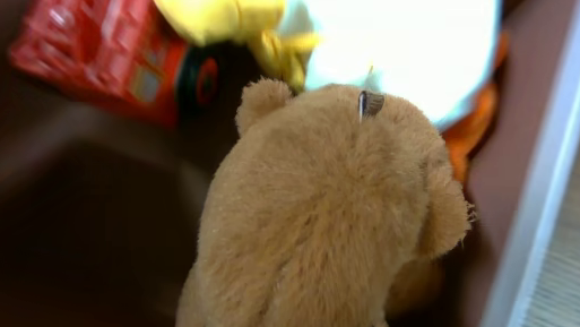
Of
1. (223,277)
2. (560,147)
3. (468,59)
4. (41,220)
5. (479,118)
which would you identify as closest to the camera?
(223,277)

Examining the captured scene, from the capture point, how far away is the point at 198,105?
169 mm

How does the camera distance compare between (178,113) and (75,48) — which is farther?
(178,113)

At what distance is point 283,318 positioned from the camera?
65 millimetres

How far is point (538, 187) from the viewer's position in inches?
3.82

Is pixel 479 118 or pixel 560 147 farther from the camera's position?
pixel 479 118

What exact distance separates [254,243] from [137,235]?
0.454 ft

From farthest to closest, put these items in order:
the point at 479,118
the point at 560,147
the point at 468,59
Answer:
the point at 479,118 > the point at 468,59 > the point at 560,147

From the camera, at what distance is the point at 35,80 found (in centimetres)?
13.2

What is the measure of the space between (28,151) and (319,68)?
138 millimetres

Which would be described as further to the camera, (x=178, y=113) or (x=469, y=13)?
(x=178, y=113)

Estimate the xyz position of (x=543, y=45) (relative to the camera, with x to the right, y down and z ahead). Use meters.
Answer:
(0.081, -0.038, 0.115)

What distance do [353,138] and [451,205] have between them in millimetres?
29

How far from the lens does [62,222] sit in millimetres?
192

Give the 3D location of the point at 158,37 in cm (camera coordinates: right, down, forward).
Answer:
(-4.8, -4.6, 13.4)

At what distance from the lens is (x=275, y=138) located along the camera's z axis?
3.28 inches

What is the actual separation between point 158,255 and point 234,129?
0.074 meters

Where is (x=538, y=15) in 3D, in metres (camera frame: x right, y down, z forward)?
(0.087, -0.052, 0.125)

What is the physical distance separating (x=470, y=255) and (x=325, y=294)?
73mm

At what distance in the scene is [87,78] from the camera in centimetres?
12.4

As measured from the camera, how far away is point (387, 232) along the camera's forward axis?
0.075 m

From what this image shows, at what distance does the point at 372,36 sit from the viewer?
0.122 m

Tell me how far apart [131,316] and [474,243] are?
0.522ft
